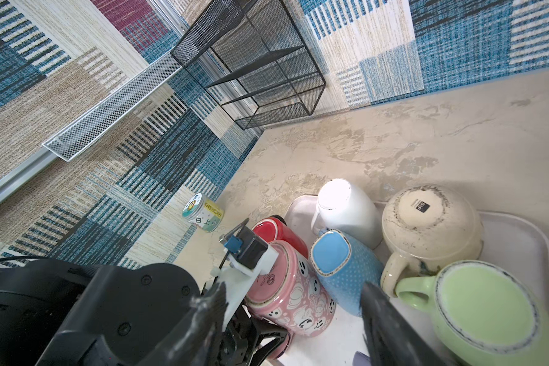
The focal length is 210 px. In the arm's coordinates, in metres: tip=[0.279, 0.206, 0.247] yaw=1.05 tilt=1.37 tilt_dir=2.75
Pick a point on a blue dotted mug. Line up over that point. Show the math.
Blue dotted mug: pixel (340, 268)
Where the gripper would land: below the picture
Error right in the picture: about -0.020 m
Error up in the picture: about 0.076 m
Picture right, in the arm's axes = (cos(yaw), sin(yaw)) = (cos(1.05), sin(1.05)) = (0.498, 0.867)
Picture up, in the arm's axes = (-sin(yaw), cos(yaw)) = (-0.867, 0.498)
Move = error right * picture right + error up * picture up = -0.020 * (0.498, 0.867) + 0.076 * (-0.867, 0.498) = (-0.076, 0.021) m
New position = tip + move = (0.279, 0.206) + (-0.076, 0.021) = (0.203, 0.227) m
Distance to move = sqrt((-0.076)^2 + 0.021^2) = 0.079 m
Lined up to begin with (within 0.02 m)? 0.079 >= 0.02, so no
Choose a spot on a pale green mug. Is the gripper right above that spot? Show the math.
Pale green mug: pixel (482, 309)
Where the gripper would land: below the picture
Error right in the picture: about 0.080 m
Error up in the picture: about 0.019 m
Picture right, in the arm's axes = (cos(yaw), sin(yaw)) = (cos(1.05), sin(1.05)) = (0.498, 0.867)
Picture up, in the arm's axes = (-sin(yaw), cos(yaw)) = (-0.867, 0.498)
Move = error right * picture right + error up * picture up = 0.080 * (0.498, 0.867) + 0.019 * (-0.867, 0.498) = (0.023, 0.079) m
New position = tip + move = (0.279, 0.206) + (0.023, 0.079) = (0.302, 0.285) m
Distance to move = sqrt(0.023^2 + 0.079^2) = 0.082 m
Lined up (within 0.02 m)? 0.082 >= 0.02, so no
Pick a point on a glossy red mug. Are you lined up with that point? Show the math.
Glossy red mug: pixel (273, 228)
Where the gripper would land: below the picture
Error right in the picture: about -0.125 m
Error up in the picture: about 0.172 m
Picture right, in the arm's axes = (cos(yaw), sin(yaw)) = (cos(1.05), sin(1.05)) = (0.498, 0.867)
Picture up, in the arm's axes = (-sin(yaw), cos(yaw)) = (-0.867, 0.498)
Move = error right * picture right + error up * picture up = -0.125 * (0.498, 0.867) + 0.172 * (-0.867, 0.498) = (-0.211, -0.023) m
New position = tip + move = (0.279, 0.206) + (-0.211, -0.023) = (0.068, 0.183) m
Distance to move = sqrt((-0.211)^2 + (-0.023)^2) = 0.212 m
Lined up (within 0.02 m)? 0.212 >= 0.02, so no
